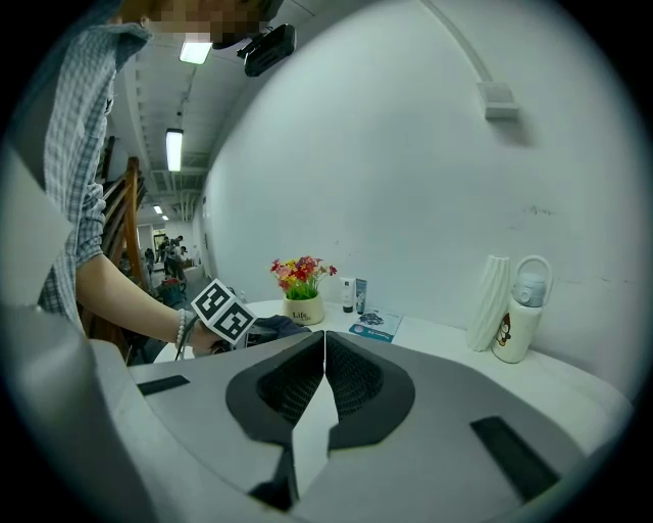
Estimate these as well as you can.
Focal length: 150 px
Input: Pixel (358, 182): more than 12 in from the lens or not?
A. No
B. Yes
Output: B
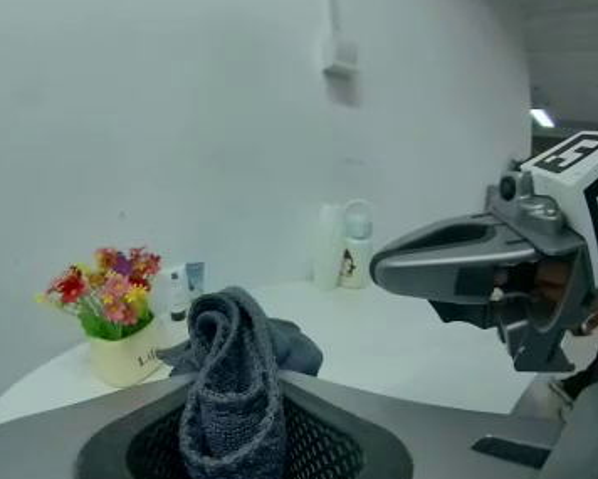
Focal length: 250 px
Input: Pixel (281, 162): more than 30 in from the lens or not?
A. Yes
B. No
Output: B
